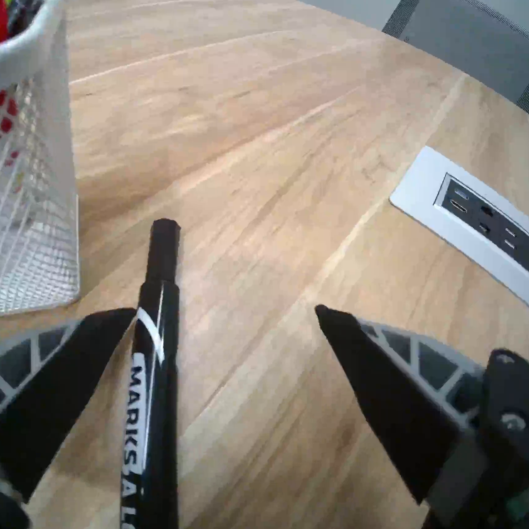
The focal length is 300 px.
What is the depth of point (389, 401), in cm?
7.0
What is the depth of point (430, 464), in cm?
5.3
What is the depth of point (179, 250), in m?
0.16
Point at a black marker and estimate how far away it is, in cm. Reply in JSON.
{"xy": [149, 498], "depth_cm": 7.7}
